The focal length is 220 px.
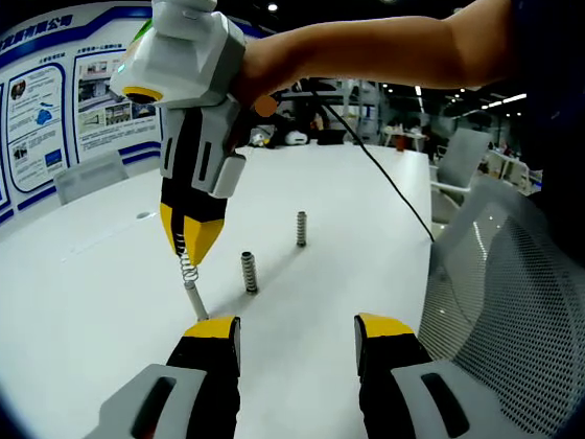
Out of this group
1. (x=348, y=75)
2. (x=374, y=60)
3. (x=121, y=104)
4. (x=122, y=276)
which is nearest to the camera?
(x=374, y=60)

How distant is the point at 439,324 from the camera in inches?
8.09

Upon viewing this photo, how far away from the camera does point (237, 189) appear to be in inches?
24.24

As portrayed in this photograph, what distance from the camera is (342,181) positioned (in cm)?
68.0

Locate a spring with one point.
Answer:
(188,267)

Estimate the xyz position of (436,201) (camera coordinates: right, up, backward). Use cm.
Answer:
(83.5, 10.1, -109.3)

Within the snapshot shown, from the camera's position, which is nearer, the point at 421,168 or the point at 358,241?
the point at 358,241

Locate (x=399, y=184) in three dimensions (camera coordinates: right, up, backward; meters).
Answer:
(0.354, 0.114, -0.667)

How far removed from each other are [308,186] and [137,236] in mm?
466

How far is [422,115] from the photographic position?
12.244ft

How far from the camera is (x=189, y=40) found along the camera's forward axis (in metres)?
0.08

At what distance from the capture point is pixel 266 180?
695mm

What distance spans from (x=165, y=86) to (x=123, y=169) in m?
1.17

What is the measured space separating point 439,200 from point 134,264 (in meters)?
1.39

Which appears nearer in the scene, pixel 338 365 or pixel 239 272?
pixel 338 365

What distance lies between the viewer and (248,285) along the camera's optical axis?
0.838ft

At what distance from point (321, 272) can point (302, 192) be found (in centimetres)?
31.8

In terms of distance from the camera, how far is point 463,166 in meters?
1.01
